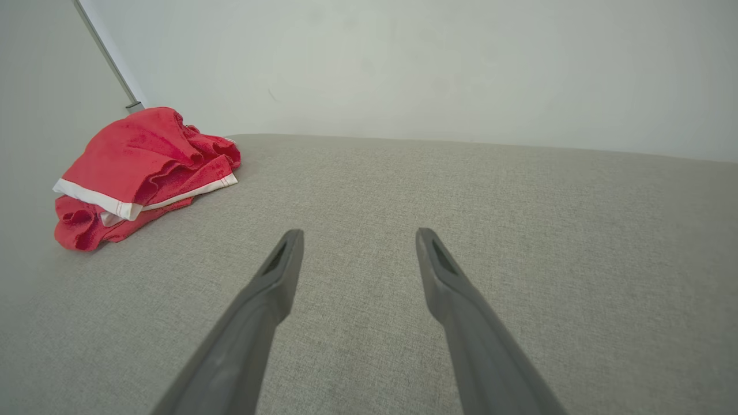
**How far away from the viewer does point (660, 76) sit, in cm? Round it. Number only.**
36

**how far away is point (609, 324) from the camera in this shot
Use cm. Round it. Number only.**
16

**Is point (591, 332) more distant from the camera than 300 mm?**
No.

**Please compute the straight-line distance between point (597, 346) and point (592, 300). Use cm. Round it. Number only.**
3

